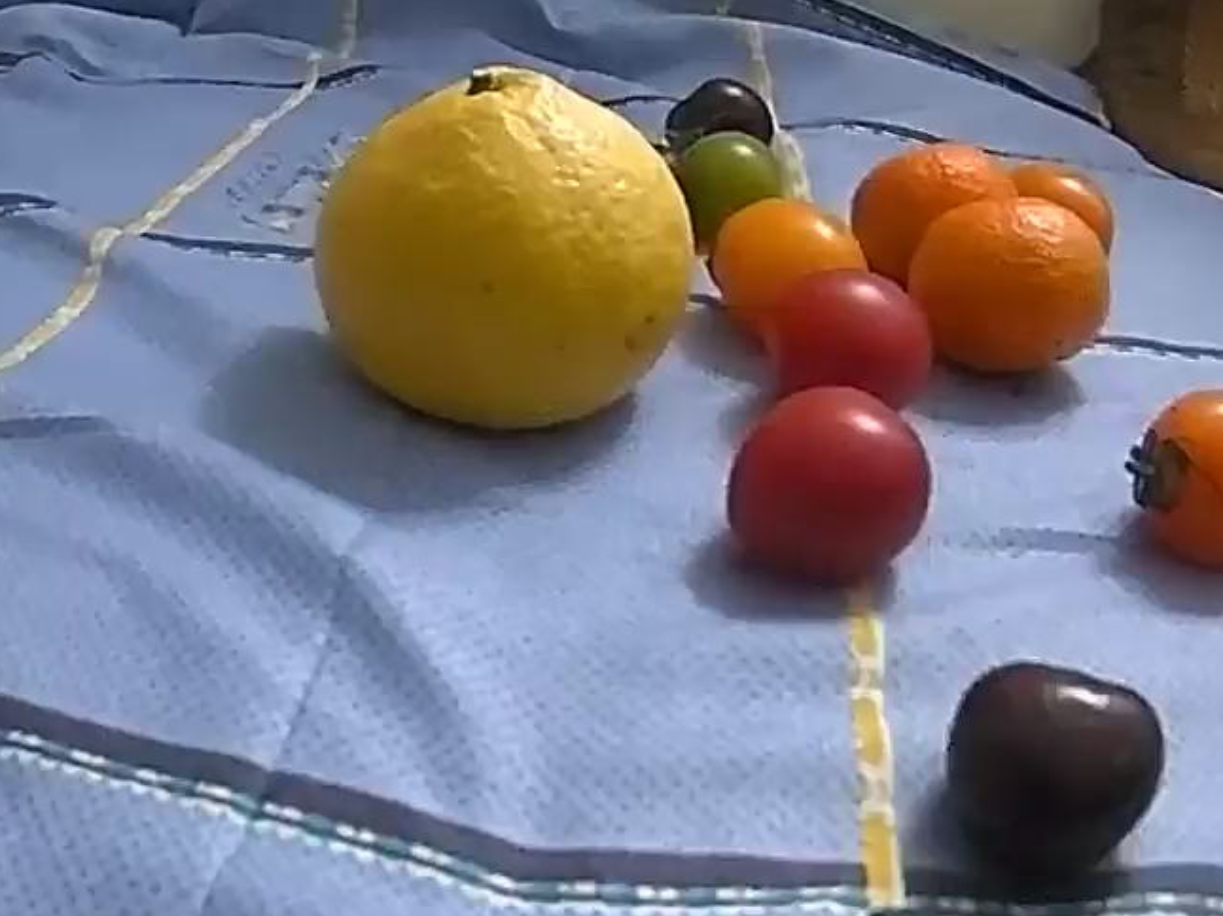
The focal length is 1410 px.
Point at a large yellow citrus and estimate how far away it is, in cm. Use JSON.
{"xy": [502, 237], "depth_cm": 22.1}
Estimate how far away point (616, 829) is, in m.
0.17
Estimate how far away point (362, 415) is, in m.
0.25
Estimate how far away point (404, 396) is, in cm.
24.4
